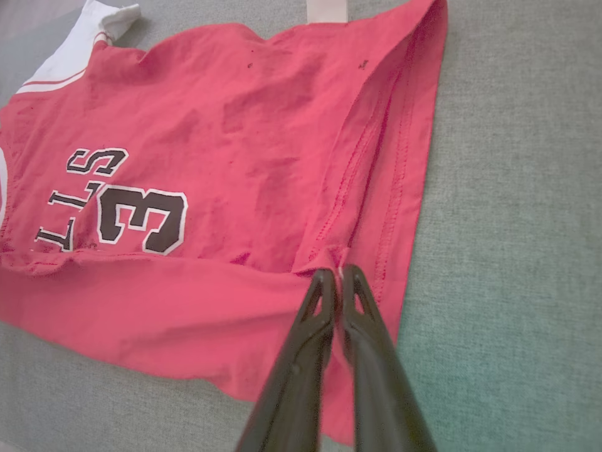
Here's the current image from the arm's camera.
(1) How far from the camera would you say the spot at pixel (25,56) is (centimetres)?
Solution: 40.6 cm.
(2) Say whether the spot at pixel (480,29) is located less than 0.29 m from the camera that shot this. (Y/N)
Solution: Y.
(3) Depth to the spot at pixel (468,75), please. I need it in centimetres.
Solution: 16.8 cm.
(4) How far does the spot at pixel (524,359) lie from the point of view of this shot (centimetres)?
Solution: 12.2 cm.
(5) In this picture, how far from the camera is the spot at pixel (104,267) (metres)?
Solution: 0.208 m.
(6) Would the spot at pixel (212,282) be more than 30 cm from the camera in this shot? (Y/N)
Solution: N.
